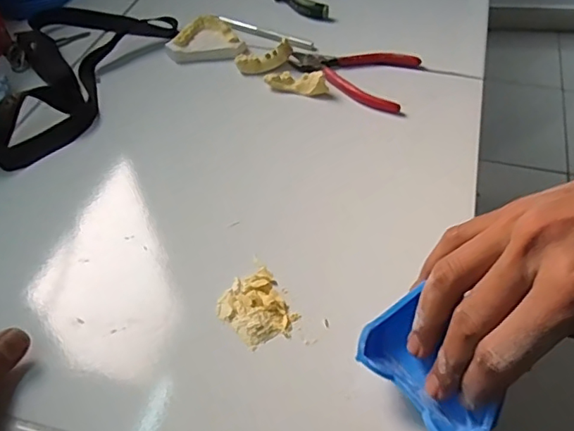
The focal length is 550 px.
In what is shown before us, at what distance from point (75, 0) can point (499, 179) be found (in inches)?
48.76

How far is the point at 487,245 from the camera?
26.9cm

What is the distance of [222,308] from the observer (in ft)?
1.193

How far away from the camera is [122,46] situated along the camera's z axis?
0.581 meters

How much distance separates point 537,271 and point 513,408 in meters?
0.915

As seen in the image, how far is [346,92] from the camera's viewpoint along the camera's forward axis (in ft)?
1.657

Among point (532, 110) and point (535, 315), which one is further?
point (532, 110)

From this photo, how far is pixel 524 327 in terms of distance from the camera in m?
0.242

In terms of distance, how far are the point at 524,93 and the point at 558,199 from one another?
5.279 ft

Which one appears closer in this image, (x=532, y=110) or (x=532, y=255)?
(x=532, y=255)

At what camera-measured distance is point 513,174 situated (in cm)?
150.8

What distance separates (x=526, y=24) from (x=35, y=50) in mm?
1754

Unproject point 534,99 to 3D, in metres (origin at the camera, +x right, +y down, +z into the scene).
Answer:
(0.772, -0.362, 1.679)

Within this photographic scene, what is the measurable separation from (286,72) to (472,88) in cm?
17.6

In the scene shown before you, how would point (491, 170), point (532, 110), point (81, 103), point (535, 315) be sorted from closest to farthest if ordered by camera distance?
point (535, 315)
point (81, 103)
point (491, 170)
point (532, 110)

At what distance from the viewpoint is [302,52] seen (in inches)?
21.56

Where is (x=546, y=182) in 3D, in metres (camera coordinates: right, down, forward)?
(0.716, -0.092, 1.489)

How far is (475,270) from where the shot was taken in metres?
0.270

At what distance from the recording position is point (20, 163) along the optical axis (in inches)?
18.28

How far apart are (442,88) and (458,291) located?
0.289 m

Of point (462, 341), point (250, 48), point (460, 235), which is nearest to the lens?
point (462, 341)

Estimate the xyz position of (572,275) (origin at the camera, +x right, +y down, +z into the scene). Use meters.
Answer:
(0.121, 0.026, 0.229)

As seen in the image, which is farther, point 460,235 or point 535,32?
point 535,32
